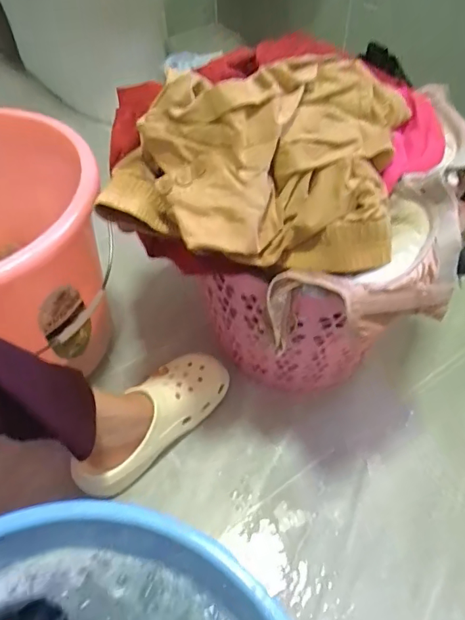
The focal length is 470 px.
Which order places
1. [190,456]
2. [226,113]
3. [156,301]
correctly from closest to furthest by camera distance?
1. [226,113]
2. [190,456]
3. [156,301]

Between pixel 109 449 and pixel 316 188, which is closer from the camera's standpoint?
pixel 316 188

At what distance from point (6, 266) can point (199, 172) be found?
0.694 feet

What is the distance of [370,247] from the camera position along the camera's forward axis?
0.436m

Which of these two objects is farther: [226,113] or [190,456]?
[190,456]

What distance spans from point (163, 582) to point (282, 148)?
46.4 cm

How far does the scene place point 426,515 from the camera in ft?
2.004

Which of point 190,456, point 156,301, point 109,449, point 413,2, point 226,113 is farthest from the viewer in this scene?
point 413,2

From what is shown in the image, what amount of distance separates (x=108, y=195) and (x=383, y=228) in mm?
269

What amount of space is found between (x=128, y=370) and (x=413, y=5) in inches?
37.76

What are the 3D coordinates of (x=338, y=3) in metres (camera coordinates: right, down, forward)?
(0.260, -0.750, 1.143)

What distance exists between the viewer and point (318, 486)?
0.638 meters

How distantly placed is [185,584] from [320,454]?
0.253 meters

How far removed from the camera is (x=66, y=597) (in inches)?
18.87

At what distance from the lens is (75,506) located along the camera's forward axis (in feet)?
1.545

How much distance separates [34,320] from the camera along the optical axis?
1.774ft

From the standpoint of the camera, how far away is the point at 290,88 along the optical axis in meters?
0.458

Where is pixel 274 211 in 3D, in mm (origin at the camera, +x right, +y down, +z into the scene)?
(42, -97, 458)

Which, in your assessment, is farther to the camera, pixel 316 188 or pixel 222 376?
pixel 222 376

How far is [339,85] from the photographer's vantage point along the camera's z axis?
47.3 centimetres

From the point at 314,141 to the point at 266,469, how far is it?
43.5 cm

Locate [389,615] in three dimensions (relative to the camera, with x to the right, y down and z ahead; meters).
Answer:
(0.185, 0.360, 0.550)

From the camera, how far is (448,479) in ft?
2.087
